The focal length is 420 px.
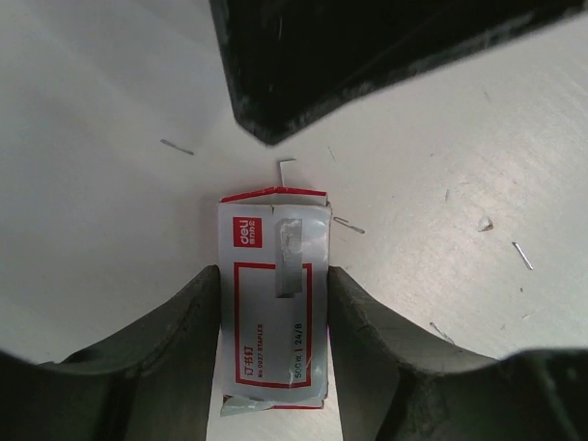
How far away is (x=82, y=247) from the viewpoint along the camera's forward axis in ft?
0.499

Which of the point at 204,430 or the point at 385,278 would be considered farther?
the point at 385,278

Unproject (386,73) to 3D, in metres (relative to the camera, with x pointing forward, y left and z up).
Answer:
(0.078, -0.017, 0.027)

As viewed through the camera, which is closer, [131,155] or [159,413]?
[159,413]

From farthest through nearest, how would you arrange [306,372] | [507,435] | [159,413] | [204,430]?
[306,372] → [204,430] → [159,413] → [507,435]

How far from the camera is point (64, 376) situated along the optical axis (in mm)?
41

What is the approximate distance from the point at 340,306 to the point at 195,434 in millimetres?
48

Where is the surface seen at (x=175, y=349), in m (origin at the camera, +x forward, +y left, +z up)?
(0.077, 0.022, -0.024)

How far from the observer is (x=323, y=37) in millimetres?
77

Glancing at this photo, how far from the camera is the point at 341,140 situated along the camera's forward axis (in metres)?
0.150

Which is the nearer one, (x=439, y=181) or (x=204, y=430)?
(x=204, y=430)

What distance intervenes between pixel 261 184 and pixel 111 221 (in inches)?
2.25

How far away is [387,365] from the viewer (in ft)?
0.215

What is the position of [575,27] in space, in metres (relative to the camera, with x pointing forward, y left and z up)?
(0.147, -0.097, 0.067)

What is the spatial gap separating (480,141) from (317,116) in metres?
0.085

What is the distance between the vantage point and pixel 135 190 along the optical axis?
15.0cm

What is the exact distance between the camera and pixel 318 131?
0.149m

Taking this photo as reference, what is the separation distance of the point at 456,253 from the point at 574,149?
0.183ft

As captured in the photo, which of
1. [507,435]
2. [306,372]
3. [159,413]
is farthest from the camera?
[306,372]

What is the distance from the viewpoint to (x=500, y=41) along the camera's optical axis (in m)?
0.063

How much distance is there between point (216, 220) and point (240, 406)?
68mm

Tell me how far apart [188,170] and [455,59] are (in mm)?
103

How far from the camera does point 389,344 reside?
0.079 m
